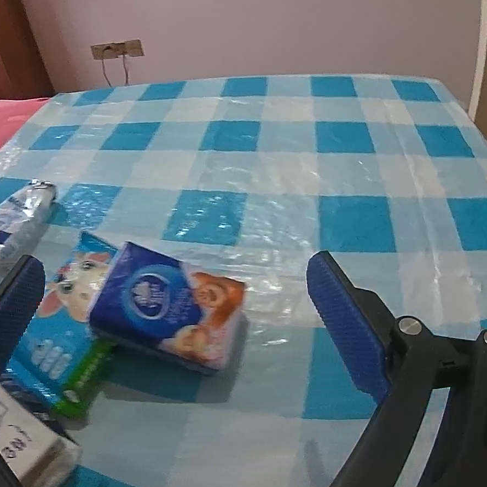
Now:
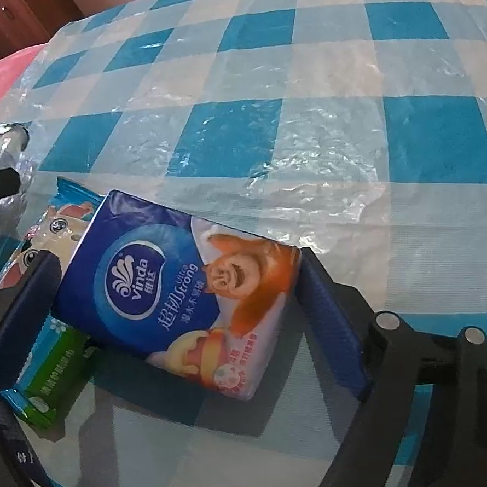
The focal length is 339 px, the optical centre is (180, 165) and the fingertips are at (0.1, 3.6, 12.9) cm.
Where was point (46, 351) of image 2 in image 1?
[81, 354]
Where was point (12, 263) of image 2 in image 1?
[49, 291]
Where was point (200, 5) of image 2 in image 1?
[183, 105]
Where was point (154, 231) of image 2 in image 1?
[159, 268]
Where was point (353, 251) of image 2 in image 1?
[294, 291]
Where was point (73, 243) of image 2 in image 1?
[98, 275]
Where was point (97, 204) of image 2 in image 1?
[114, 252]
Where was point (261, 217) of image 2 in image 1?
[232, 270]
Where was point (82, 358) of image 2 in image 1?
[106, 360]
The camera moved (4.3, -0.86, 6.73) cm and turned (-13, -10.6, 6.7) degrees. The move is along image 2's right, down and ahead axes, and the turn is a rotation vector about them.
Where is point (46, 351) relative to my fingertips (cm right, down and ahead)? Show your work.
Match in image 1: (81, 354)
Lens distortion: too large to triangulate
Depth: about 11.3 cm
Right of the camera: about -5.4 cm
Down from the camera: about 7.4 cm
From the fingertips = (right, down, depth) - fingertips = (-5.4, 7.4, 11.3) - (0.1, 3.6, 12.9) = (-5.5, 3.8, -1.6) cm
If I closed now, would that point be between the fingertips? no
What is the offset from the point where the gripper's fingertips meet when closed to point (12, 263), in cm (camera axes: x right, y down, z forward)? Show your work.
Match in image 1: (49, 291)
Lens distortion: large, but it mostly cancels out here
Without the rotation = (49, 291) rotated by (13, 10.6, -6.7) degrees = (132, 214)
Parallax in x = 132 - 12 = 120 px
Pixels from centre = 132 - 180 = -48 px
Depth = (focal length * move right - pixels from centre * move ahead) / parallax = (339 * 4.3 - (-48) * 6.73) / 120 = (1457.7 - (-323.04)) / 120 = 1780.74 / 120 = 14.8 cm
Right of the camera: about -8.3 cm
Down from the camera: about 4.9 cm
From the fingertips = (right, down, depth) - fingertips = (-8.3, 4.9, 14.8) - (0.1, 3.6, 12.9) = (-8.4, 1.3, 1.9) cm
If I closed now, would that point be between the fingertips? no
